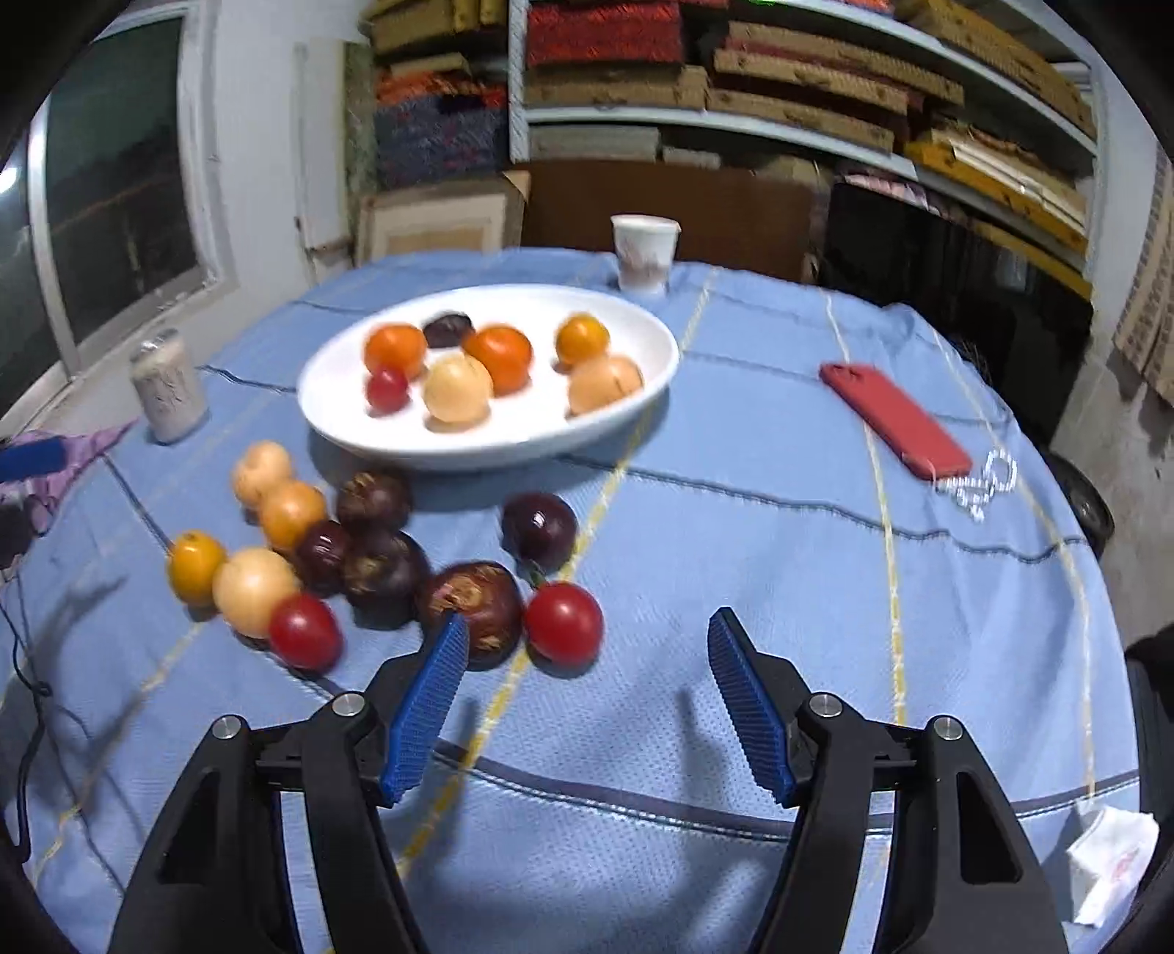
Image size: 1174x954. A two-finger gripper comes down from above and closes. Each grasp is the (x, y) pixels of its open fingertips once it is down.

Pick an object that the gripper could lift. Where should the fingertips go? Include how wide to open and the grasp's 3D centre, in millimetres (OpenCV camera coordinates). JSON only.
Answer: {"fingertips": [[475, 531], [608, 545]], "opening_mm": 61, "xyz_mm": [-22, 17, 200]}

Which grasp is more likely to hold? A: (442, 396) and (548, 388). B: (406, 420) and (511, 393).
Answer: B

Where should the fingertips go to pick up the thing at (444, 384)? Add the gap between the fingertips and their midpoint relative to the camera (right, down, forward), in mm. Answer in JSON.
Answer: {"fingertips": [[406, 418], [515, 404]], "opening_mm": 66, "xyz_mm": [-76, -53, 254]}

